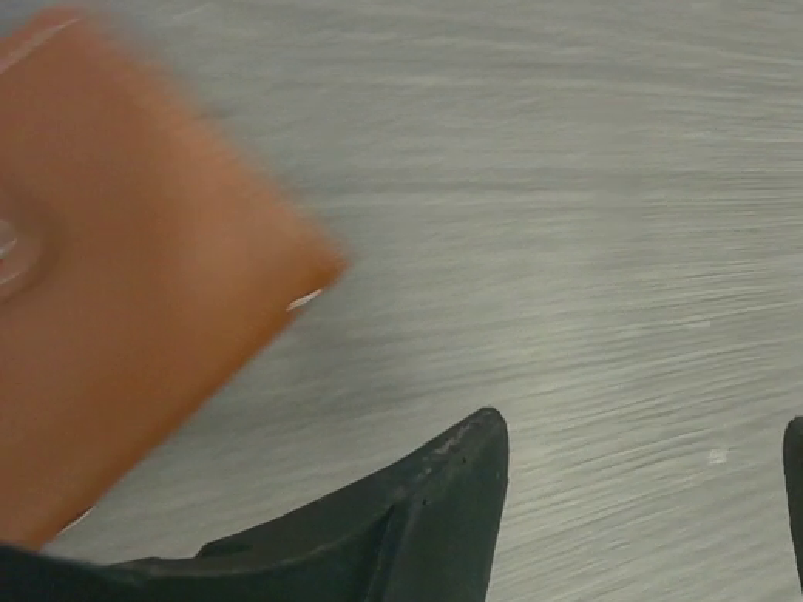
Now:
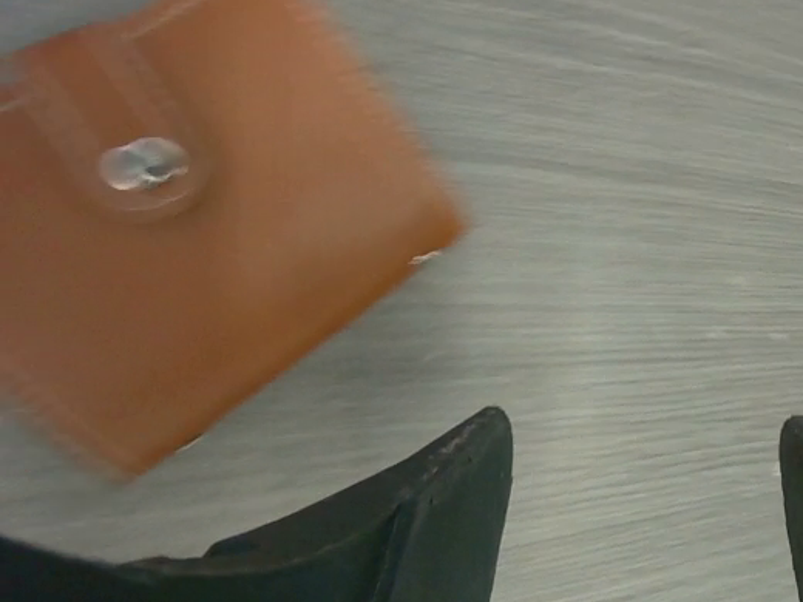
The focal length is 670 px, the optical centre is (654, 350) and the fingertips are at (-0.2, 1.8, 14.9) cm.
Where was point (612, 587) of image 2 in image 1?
[555, 596]
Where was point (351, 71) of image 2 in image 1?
[185, 124]
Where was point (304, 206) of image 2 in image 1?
[158, 266]
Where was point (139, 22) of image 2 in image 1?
out of view
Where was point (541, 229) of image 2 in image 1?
[431, 252]
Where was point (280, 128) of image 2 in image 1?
[116, 191]
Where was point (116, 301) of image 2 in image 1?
out of view
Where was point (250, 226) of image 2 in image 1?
[101, 294]
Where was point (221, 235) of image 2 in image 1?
[70, 307]
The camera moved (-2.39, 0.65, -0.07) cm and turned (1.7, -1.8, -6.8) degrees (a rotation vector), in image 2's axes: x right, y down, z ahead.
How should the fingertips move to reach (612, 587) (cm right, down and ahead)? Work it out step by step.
Same point in image 1: (555, 596)
Lens distortion: small
With the camera's turn undone = (555, 596) rotated by (-1.7, 1.8, 6.8) degrees = (546, 605)
Shift in x = 546 - 612 = -66 px
Pixels from centre = 546 - 654 = -108 px
Depth = (focal length · move right - pixels from centre · move ahead) / shift = (670 · (-2.39) - (-108) · (-0.07)) / (-66) = (-1601.3 - 7.56) / (-66) = -1608.86 / (-66) = 24.4 cm
Right of the camera = (x - centre x) · depth / focal length = (612 - 654) · 24.4 / 670 = -1.5 cm
Down from the camera = (y - centre y) · depth / focal length = (587 - 350) · 24.4 / 670 = 8.6 cm
Offset = (right, down, depth) - fingertips = (-1.5, 8.6, 24.4) - (-0.2, 1.8, 14.9) = (-1.3, 6.8, 9.5) cm
Between the fingers? no
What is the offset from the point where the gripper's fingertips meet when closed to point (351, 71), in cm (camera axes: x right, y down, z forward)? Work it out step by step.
Same point in image 1: (185, 124)
Lens distortion: small
With the camera's turn undone = (185, 124) rotated by (-1.7, 1.8, 6.8) degrees = (248, 99)
Shift in x = 248 - 351 = -103 px
Pixels from centre = 248 - 654 = -406 px
Depth = (focal length · move right - pixels from centre · move ahead) / shift = (670 · (-2.39) - (-406) · (-0.07)) / (-103) = (-1601.3 - 28.42) / (-103) = -1629.72 / (-103) = 15.8 cm
Right of the camera = (x - centre x) · depth / focal length = (351 - 654) · 15.8 / 670 = -7.1 cm
Down from the camera = (y - centre y) · depth / focal length = (71 - 350) · 15.8 / 670 = -6.6 cm
Offset = (right, down, depth) - fingertips = (-7.1, -6.6, 15.8) - (-0.2, 1.8, 14.9) = (-6.9, -8.4, 0.9) cm
Between the fingers? no
